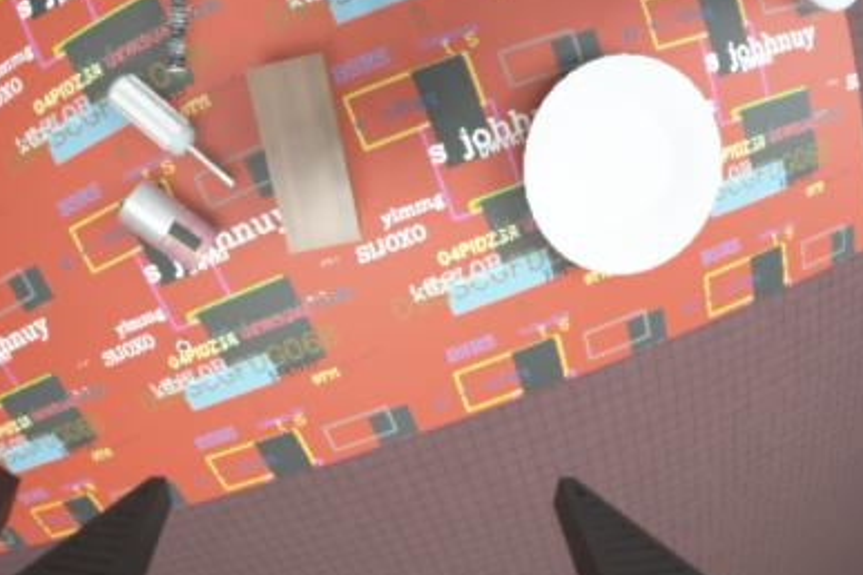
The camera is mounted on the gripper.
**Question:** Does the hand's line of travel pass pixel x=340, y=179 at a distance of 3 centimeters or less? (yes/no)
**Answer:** No

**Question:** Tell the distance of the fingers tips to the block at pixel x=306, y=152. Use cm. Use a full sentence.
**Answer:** Distance from the claw tips to the block at pixel x=306, y=152 is estimated at 21.6 centimeters.

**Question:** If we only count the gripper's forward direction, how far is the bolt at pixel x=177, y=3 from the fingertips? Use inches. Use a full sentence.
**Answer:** Moving straight along its axis, the tool tip reaches the level of the bolt at pixel x=177, y=3 after 9.6 inches.

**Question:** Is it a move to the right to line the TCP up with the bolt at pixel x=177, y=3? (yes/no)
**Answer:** No

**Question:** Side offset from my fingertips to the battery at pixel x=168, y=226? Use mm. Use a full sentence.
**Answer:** For the fingers to line up with the battery at pixel x=168, y=226, the hand should shift 120 millimeters to the left.

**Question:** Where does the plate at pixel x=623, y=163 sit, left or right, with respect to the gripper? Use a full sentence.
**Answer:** Horizontally, the plate at pixel x=623, y=163 is offset from the gripper to the right.

